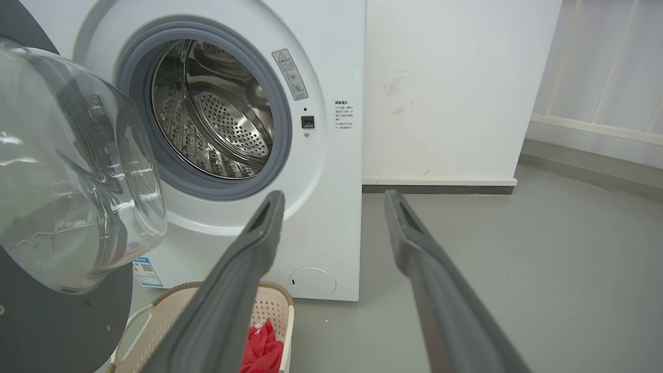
> How far does the camera sit from the point at (442, 236)?
89.5 centimeters.
> does the point at (338, 353) sit closer to the lens than the point at (588, 269) does
(yes/no)
Yes.
> What's the distance from my viewpoint to the point at (306, 353)?
57.5 centimeters.
> How far does the point at (588, 269) sit from the point at (338, 353)?
78.0 centimeters.
> need distance the point at (306, 353) to the point at (586, 196)
130.0 centimeters.
> How far back from the lens is the point at (586, 196)?
106.1 centimeters.
